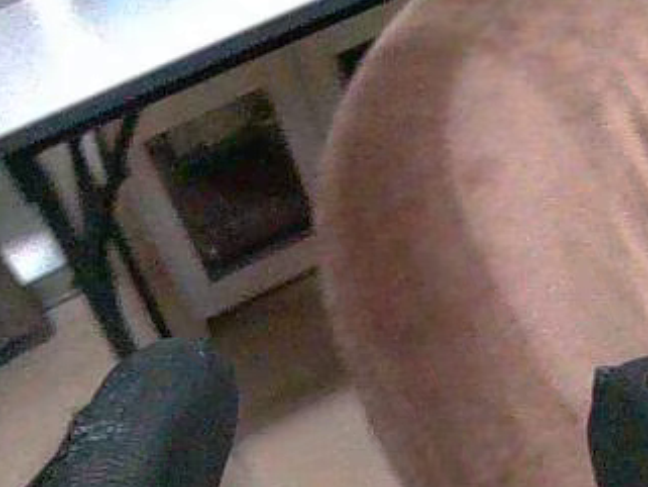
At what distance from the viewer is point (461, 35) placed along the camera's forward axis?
1.820 feet

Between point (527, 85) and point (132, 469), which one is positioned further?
point (527, 85)

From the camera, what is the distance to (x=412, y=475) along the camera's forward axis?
0.390 metres

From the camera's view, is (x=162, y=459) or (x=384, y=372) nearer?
(x=162, y=459)

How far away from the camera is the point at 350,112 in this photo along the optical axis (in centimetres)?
53.2

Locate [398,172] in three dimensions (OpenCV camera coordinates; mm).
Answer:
(43, -40, 476)

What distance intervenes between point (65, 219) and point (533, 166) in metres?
0.398

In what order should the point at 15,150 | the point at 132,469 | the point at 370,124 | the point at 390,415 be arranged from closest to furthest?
the point at 132,469 < the point at 390,415 < the point at 370,124 < the point at 15,150

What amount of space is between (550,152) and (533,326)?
14.4 centimetres

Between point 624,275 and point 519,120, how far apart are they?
0.393 ft

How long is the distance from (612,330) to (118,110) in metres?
0.414

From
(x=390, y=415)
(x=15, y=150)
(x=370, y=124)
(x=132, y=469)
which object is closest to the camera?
(x=132, y=469)

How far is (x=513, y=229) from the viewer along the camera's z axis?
455 mm

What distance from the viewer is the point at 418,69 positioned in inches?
21.05

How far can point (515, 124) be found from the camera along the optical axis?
515 mm

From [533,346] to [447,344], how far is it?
44mm

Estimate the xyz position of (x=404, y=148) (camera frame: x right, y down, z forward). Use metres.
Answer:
(0.048, -0.055, 0.488)

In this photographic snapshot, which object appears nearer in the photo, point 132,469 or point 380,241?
point 132,469

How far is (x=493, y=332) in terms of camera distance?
0.408m

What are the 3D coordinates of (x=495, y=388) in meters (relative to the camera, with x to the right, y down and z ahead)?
(0.084, 0.071, 0.393)

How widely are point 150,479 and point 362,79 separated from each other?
0.501 metres

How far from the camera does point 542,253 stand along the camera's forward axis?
458 millimetres

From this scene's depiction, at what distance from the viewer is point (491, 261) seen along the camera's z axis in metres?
0.433
